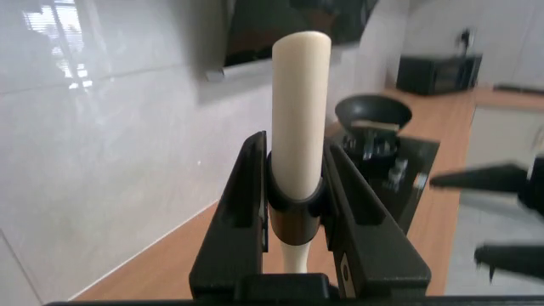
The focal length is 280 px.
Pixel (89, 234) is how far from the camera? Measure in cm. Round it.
54 cm
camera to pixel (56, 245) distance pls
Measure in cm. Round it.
50 cm
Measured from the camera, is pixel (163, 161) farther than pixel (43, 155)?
Yes
